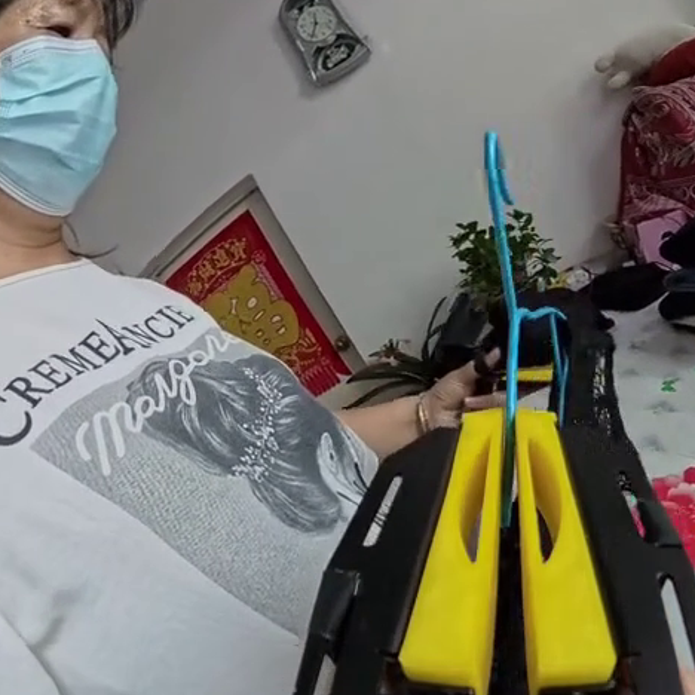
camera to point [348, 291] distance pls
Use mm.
2230 mm

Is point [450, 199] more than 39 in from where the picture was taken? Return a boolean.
true

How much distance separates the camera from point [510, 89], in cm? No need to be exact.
172 cm

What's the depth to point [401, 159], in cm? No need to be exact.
197 cm

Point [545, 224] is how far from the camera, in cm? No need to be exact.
185 cm

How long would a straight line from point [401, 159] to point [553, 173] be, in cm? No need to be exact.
74 cm

